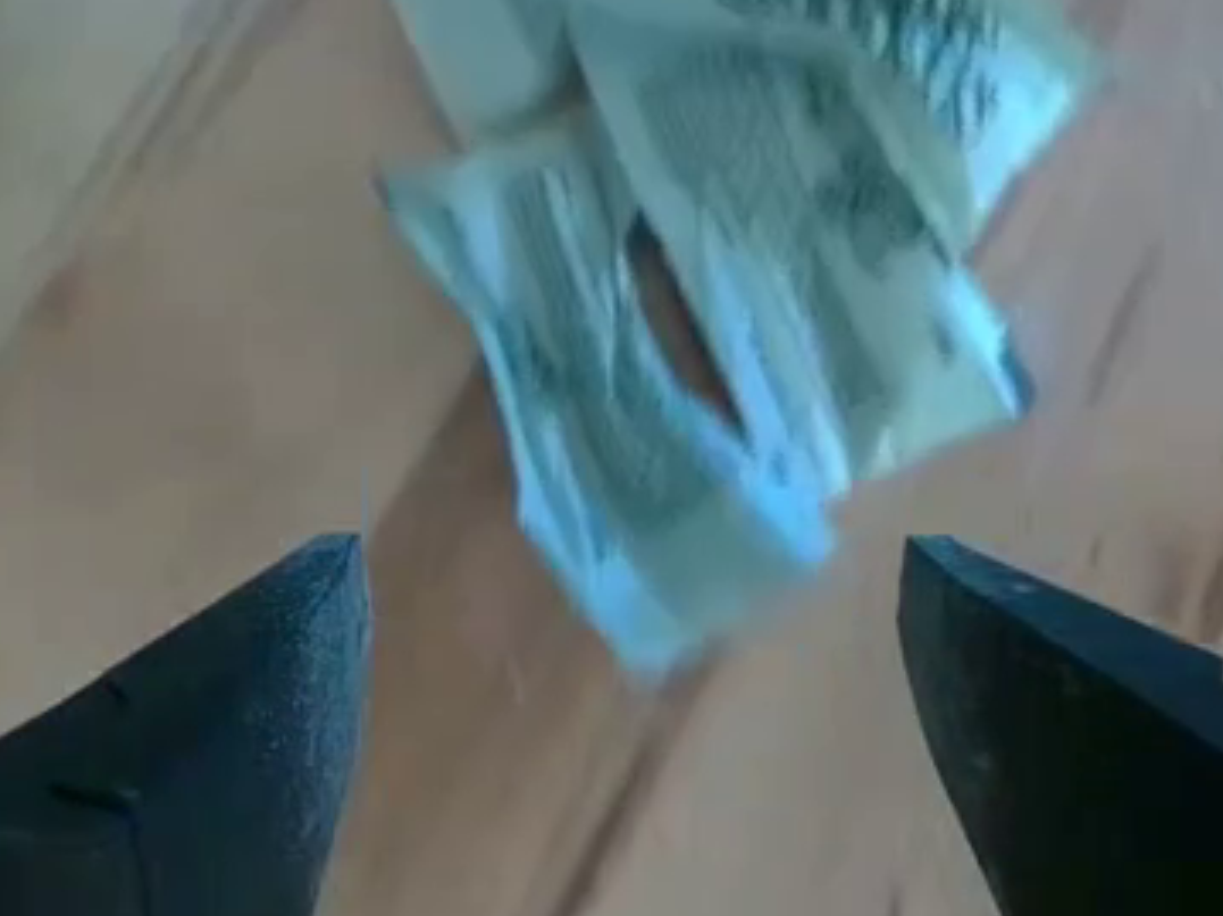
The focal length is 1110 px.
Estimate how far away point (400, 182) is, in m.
0.13
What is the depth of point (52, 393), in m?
0.13
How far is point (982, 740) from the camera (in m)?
0.09
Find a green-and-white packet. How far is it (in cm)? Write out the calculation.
Position in the image: (672, 532)
Edge pixels: (460, 161), (737, 622)
Apparent size = sqrt((737 - 460)**2 + (622 - 161)**2) = 538 px
Physical size ~ 5.9 cm
Depth = focal length * physical size / apparent size = 1110 * 5.9 / 538 = 12.2 cm
